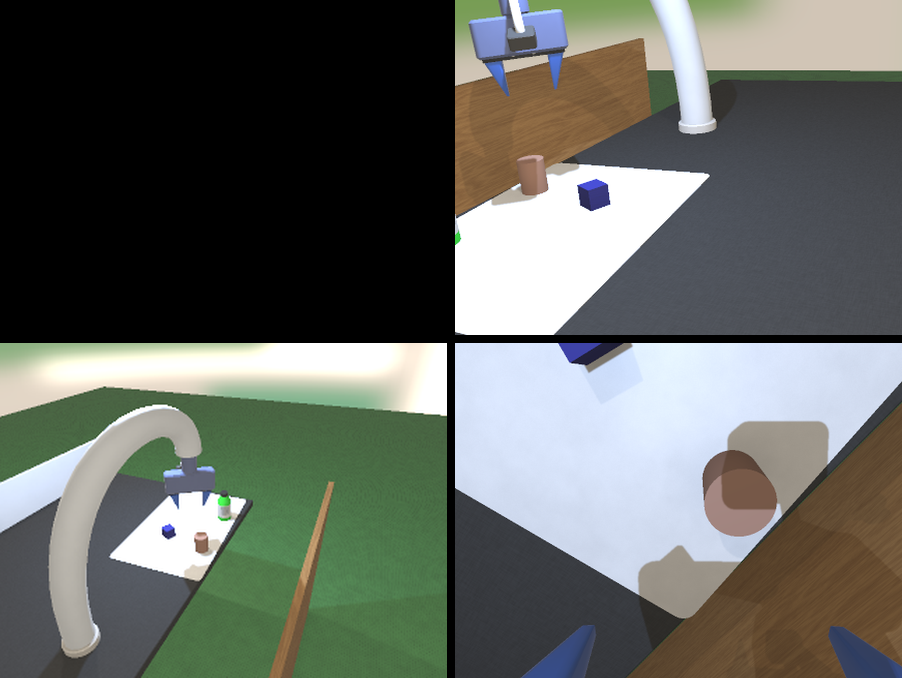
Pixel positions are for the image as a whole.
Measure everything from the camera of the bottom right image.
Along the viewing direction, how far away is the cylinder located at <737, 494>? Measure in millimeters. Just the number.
213
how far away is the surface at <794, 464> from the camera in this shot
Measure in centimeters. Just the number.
26.4
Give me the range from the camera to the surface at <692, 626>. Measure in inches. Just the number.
39.3
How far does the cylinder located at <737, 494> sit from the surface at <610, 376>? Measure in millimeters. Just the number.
131
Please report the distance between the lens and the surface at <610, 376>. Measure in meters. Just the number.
0.246
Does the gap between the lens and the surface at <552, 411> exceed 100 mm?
yep
